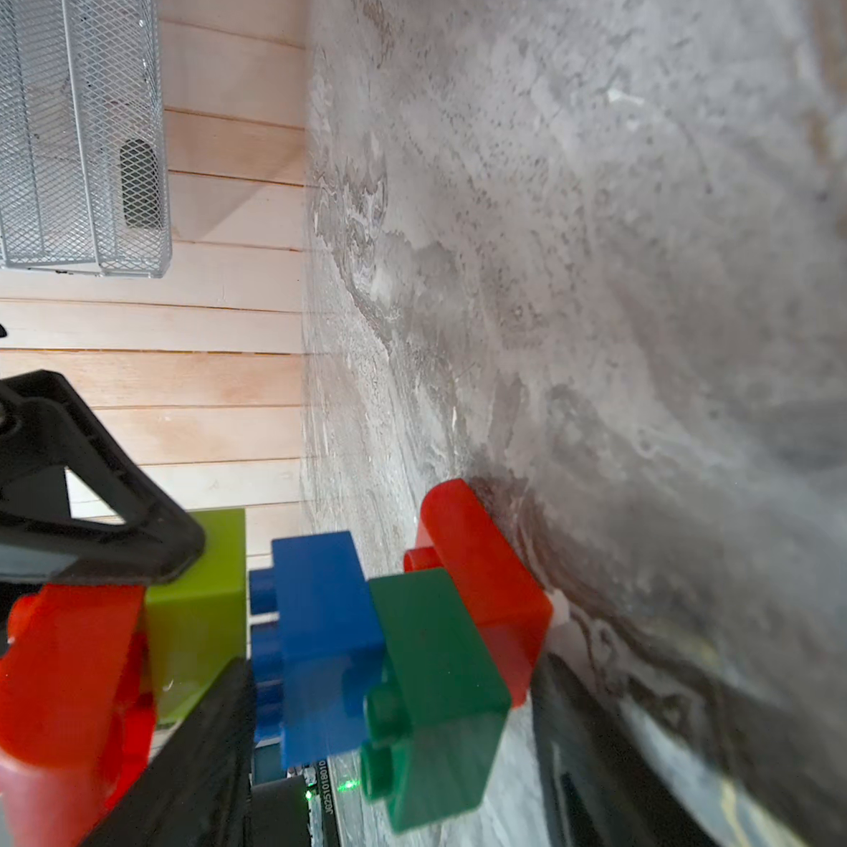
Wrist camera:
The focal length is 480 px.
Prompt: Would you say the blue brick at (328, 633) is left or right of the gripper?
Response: left

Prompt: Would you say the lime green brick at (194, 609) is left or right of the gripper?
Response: left

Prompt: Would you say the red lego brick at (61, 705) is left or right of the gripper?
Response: left

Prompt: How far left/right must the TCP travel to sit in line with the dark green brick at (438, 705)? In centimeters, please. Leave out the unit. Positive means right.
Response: +0.6

